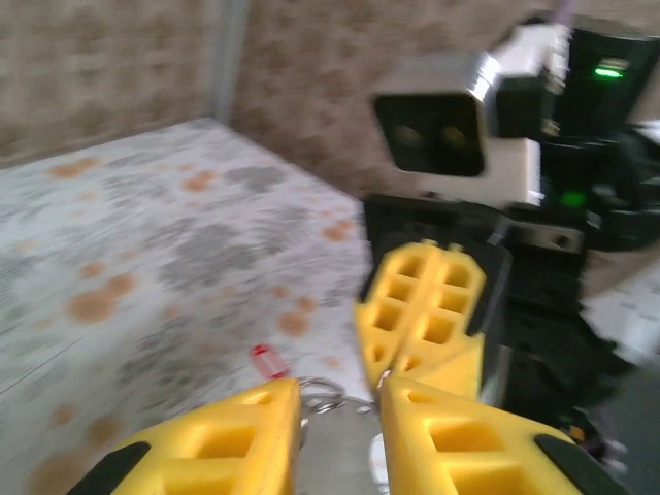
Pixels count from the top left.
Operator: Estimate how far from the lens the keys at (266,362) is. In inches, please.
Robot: It's about 17.3 inches away.
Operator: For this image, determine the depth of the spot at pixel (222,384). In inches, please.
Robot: 15.9 inches or so.
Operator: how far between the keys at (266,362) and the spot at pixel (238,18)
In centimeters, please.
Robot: 69.1 centimeters or so.
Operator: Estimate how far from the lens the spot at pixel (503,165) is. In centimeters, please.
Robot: Roughly 15.8 centimeters from the viewpoint.
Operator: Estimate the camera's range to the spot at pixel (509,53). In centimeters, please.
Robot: The depth is 13.6 centimeters.
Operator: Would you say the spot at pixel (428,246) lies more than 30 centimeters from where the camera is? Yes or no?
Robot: No
